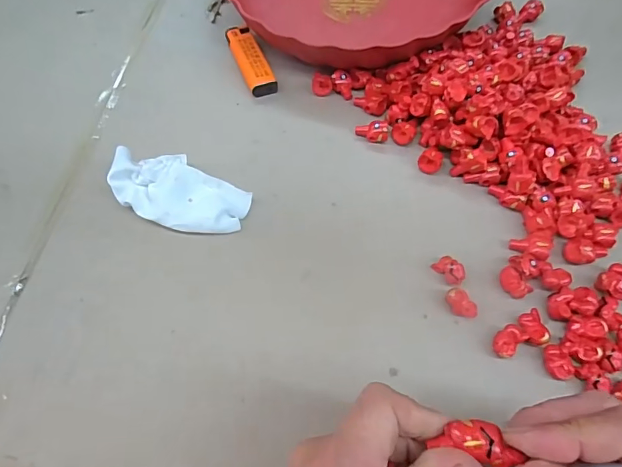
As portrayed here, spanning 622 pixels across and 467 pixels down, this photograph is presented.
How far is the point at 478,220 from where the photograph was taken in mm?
324

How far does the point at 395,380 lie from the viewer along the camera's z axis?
0.271 m

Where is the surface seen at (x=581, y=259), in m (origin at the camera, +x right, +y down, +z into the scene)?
(0.177, 0.017, 0.298)

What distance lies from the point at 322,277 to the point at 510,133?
17.2cm

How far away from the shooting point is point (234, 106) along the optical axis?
1.197 ft

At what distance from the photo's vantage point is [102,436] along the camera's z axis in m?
0.256

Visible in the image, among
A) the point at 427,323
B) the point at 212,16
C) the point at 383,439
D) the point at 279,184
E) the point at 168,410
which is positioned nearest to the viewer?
the point at 383,439

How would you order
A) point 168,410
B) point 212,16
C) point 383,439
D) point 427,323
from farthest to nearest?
point 212,16 → point 427,323 → point 168,410 → point 383,439

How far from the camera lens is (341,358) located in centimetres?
27.6

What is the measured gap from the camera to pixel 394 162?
343mm

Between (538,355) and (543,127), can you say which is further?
(543,127)

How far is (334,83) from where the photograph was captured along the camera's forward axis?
14.62 inches

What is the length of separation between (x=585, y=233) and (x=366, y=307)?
0.518 feet

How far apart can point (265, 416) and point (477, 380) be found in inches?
5.13

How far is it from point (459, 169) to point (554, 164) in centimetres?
6.2

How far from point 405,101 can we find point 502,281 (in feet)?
0.498

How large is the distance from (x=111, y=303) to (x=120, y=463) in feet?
0.322

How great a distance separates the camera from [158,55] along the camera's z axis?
0.391 m

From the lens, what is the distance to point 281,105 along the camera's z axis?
1.197 feet

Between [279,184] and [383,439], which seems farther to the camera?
[279,184]

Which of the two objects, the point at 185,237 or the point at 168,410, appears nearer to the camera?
the point at 168,410

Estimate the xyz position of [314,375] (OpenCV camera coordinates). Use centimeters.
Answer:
(0.2, 8.8, 27.1)

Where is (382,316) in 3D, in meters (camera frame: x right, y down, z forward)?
(0.046, 0.054, 0.290)
